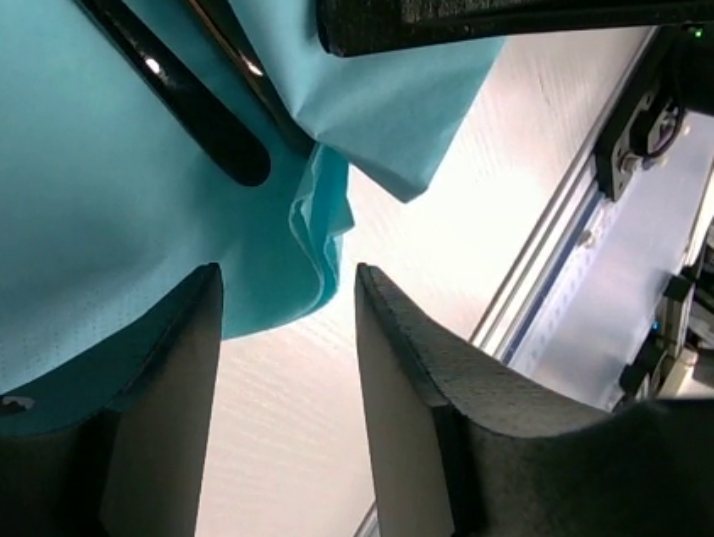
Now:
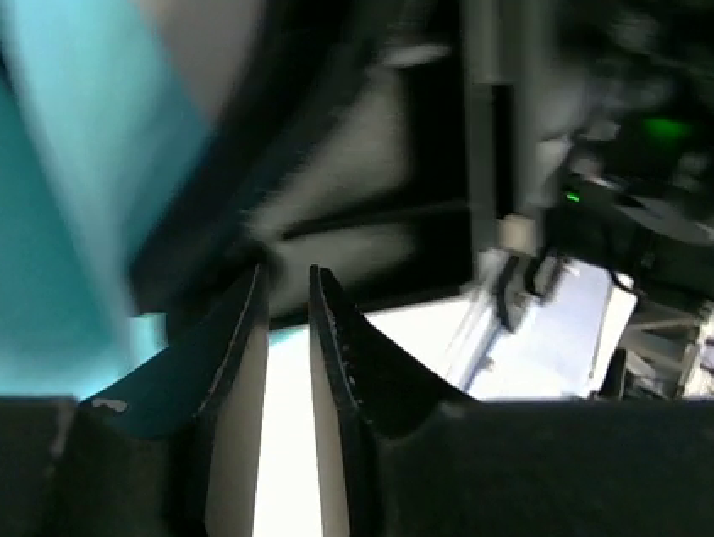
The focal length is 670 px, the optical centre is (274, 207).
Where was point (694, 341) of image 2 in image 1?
out of view
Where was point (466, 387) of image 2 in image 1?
[550, 267]
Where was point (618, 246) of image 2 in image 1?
out of view
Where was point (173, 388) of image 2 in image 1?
on the gripper
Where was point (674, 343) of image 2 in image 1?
out of view
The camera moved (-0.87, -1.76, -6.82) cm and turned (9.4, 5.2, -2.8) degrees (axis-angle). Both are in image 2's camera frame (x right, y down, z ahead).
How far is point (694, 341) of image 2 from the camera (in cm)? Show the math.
Match in image 1: out of view, so can't triangulate
Estimated depth ≈ 352.7 cm
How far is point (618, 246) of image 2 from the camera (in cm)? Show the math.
Match in image 1: out of view, so can't triangulate
Estimated depth ≈ 47.3 cm
